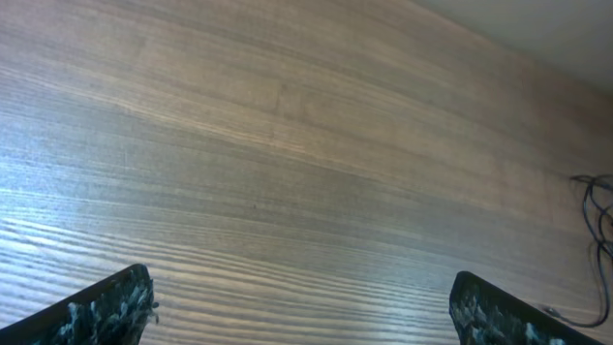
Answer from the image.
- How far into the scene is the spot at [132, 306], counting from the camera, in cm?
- The camera sees the spot at [132, 306] at a depth of 8.5cm.
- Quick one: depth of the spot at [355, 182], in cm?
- The z-distance from the camera to the spot at [355, 182] is 38.8cm.
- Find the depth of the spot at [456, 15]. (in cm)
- The spot at [456, 15] is at a depth of 61.5cm.
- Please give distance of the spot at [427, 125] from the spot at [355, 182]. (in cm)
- As the crow flies, the spot at [427, 125] to the spot at [355, 182] is 17.1cm.
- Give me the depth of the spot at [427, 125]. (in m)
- The spot at [427, 125] has a depth from the camera of 0.474m.
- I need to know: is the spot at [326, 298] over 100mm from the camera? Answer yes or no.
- Yes.
